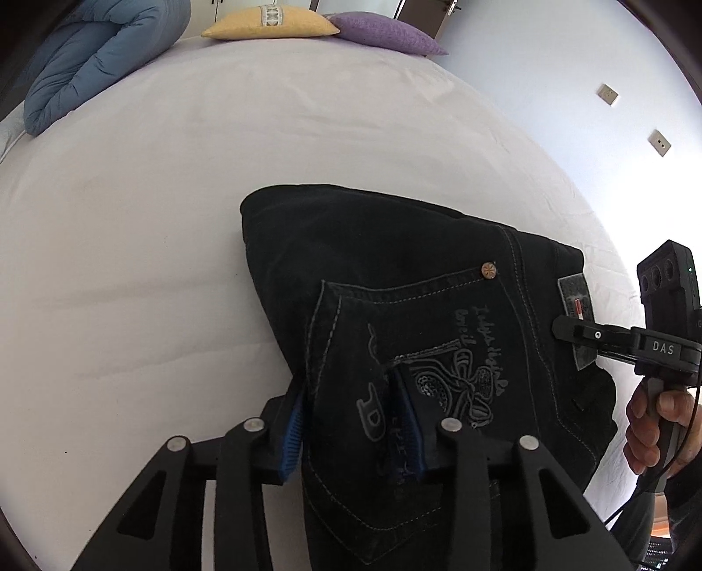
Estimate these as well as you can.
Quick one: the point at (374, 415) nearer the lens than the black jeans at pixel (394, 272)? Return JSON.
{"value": true}
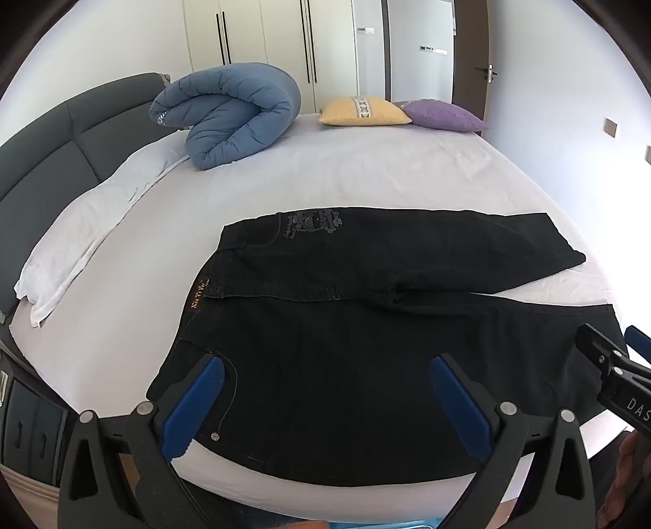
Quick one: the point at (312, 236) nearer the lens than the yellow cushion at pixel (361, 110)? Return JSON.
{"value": true}
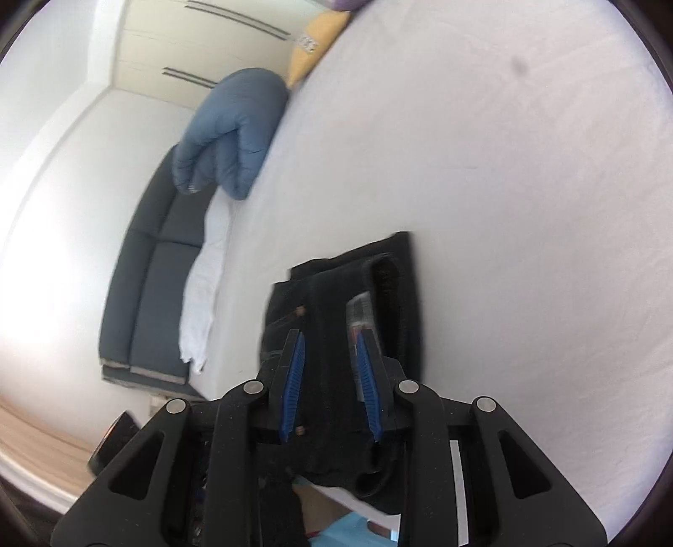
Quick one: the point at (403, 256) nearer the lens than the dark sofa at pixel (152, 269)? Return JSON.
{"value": true}
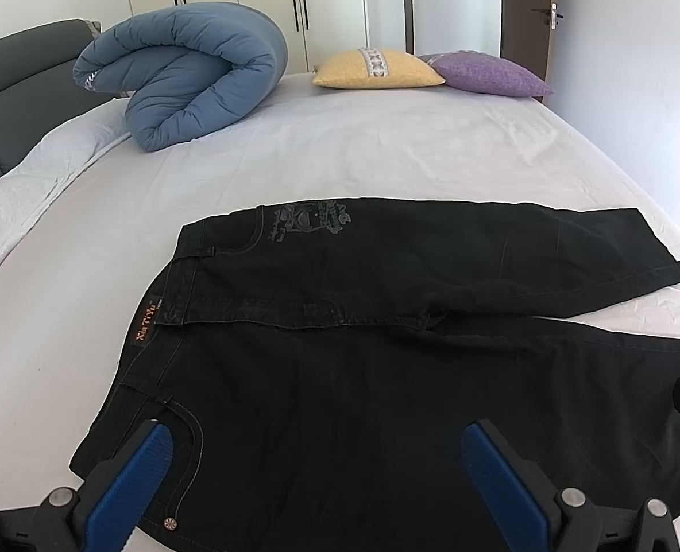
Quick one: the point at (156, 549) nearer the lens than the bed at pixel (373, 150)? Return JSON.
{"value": true}
